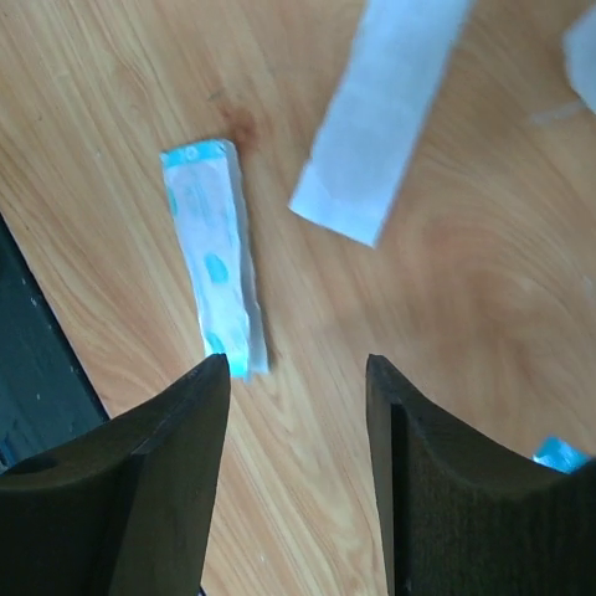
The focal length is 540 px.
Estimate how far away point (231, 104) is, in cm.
18.5
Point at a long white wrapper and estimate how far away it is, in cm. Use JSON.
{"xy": [409, 31], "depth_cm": 16.1}
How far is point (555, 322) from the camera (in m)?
0.17
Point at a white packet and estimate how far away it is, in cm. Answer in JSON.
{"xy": [200, 164], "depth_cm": 18.7}
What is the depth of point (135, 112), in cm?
19.6
